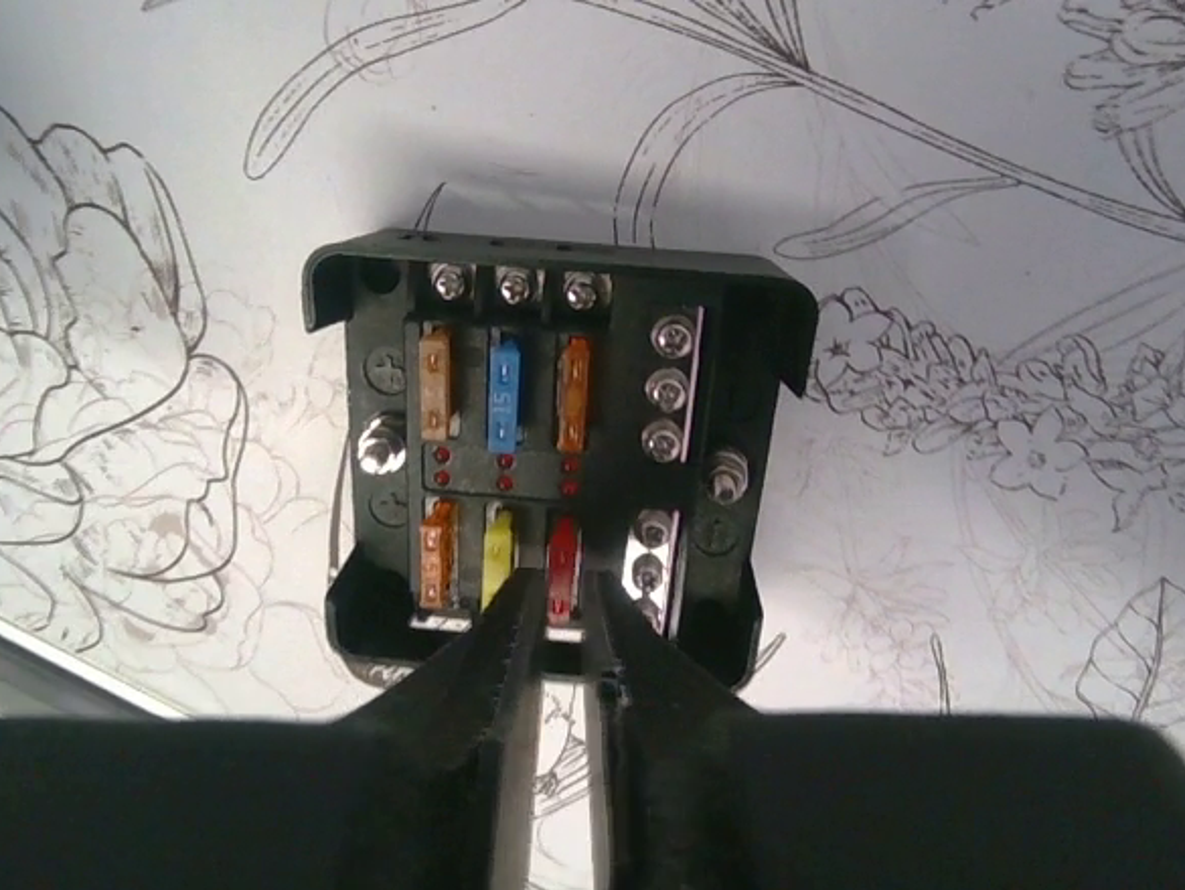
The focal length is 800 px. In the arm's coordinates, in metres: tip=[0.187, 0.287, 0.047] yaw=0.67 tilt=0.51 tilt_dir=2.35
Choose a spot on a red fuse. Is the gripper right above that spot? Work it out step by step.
Red fuse: pixel (566, 546)
Spot straight below the gripper: (550, 564)
Offset right in the image: about 0.003 m
Offset up in the image: about 0.004 m
Image right, in the arm's axes = (cos(yaw), sin(yaw)) = (cos(0.67), sin(0.67)) = (0.784, 0.621)
Image up, in the arm's axes = (-sin(yaw), cos(yaw)) = (-0.621, 0.784)
Move = offset right * image right + offset up * image up = 0.003 * (0.784, 0.621) + 0.004 * (-0.621, 0.784) = (0.000, 0.005) m
Target = tip + move = (0.187, 0.287) + (0.000, 0.005) = (0.187, 0.292) m
Length of the move = sqrt(0.000^2 + 0.005^2) = 0.005 m
Lined up (within 0.02 m)? 0.005 < 0.02, so yes
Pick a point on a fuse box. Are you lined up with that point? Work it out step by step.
Fuse box: pixel (562, 404)
Spot straight below the gripper: (550, 564)
Offset right in the image: about 0.003 m
Offset up in the image: about 0.032 m
Image right, in the arm's axes = (cos(yaw), sin(yaw)) = (cos(0.67), sin(0.67)) = (0.784, 0.621)
Image up, in the arm's axes = (-sin(yaw), cos(yaw)) = (-0.621, 0.784)
Move = offset right * image right + offset up * image up = 0.003 * (0.784, 0.621) + 0.032 * (-0.621, 0.784) = (-0.018, 0.027) m
Target = tip + move = (0.187, 0.287) + (-0.018, 0.027) = (0.169, 0.314) m
Length of the move = sqrt((-0.018)^2 + 0.027^2) = 0.032 m
Lined up (within 0.02 m)? 0.032 >= 0.02, so no
